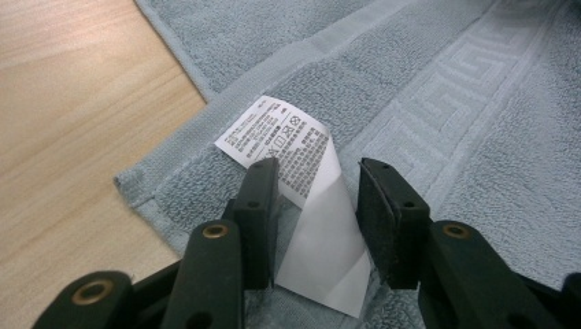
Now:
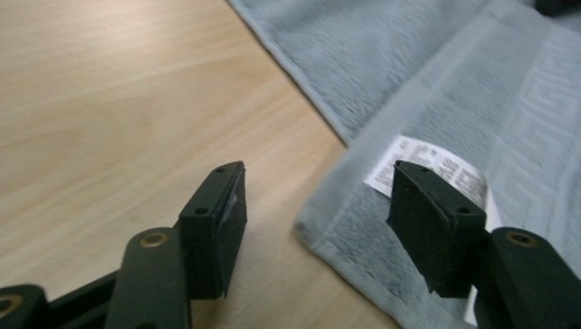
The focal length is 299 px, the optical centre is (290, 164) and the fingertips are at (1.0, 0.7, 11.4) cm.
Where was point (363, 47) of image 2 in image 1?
[252, 11]
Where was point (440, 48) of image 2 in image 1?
[352, 12]
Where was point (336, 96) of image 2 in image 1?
[208, 59]
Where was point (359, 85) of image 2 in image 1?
[234, 48]
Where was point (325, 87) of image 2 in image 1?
[198, 50]
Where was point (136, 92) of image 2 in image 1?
out of view
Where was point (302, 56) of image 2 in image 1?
[179, 20]
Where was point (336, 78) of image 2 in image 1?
[212, 42]
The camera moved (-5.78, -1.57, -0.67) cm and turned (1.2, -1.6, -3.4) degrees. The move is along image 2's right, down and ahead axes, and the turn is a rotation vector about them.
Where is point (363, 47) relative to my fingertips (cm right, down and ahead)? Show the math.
In image 1: (252, 11)
Lens distortion: small
With the camera's turn undone = (252, 11) rotated by (-1.2, 1.6, 3.4) degrees = (270, 18)
Parallax in x = 270 - 363 = -93 px
Pixels from centre = 270 - 290 = -20 px
Depth = (focal length × move right - pixels from centre × move ahead) / parallax = (299 × (-5.78) - (-20) × (-0.67)) / (-93) = (-1728.22 - 13.4) / (-93) = -1741.62 / (-93) = 18.7 cm
Right of the camera = (x - centre x) × depth / focal length = (363 - 290) × 18.7 / 299 = 4.6 cm
Down from the camera = (y - centre y) × depth / focal length = (47 - 164) × 18.7 / 299 = -7.3 cm
From the fingertips = (right, down, depth) - fingertips = (4.6, -7.3, 18.7) - (1.0, 0.7, 11.4) = (3.6, -8.0, 7.3) cm
Between the fingers? no
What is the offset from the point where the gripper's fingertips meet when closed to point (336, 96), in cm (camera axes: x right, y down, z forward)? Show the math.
In image 1: (208, 59)
Lens distortion: small
With the camera's turn undone = (208, 59) rotated by (-1.2, 1.6, 3.4) degrees = (224, 62)
Parallax in x = 224 - 336 = -112 px
Pixels from centre = 224 - 290 = -66 px
Depth = (focal length × move right - pixels from centre × move ahead) / parallax = (299 × (-5.78) - (-66) × (-0.67)) / (-112) = (-1728.22 - 44.22) / (-112) = -1772.44 / (-112) = 15.8 cm
Right of the camera = (x - centre x) × depth / focal length = (336 - 290) × 15.8 / 299 = 2.4 cm
Down from the camera = (y - centre y) × depth / focal length = (96 - 164) × 15.8 / 299 = -3.6 cm
From the fingertips = (right, down, depth) - fingertips = (2.4, -3.6, 15.8) - (1.0, 0.7, 11.4) = (1.4, -4.3, 4.4) cm
Between the fingers? no
